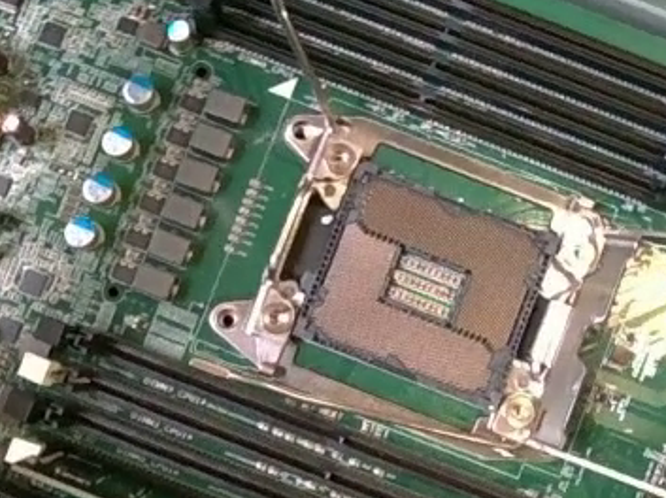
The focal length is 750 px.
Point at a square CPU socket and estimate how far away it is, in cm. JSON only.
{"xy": [423, 293], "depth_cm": 20.8}
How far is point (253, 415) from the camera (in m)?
0.203
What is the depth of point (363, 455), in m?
0.200
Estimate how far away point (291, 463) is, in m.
0.201
